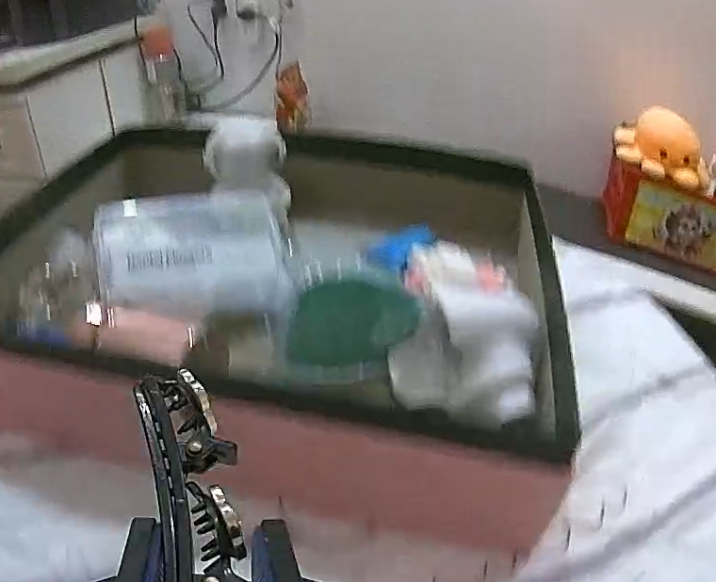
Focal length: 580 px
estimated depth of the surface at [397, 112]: 1.34 m
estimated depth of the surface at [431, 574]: 0.18 m
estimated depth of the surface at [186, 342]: 0.20 m
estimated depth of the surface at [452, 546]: 0.19 m
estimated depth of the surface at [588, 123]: 1.22 m
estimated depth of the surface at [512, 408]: 0.21 m
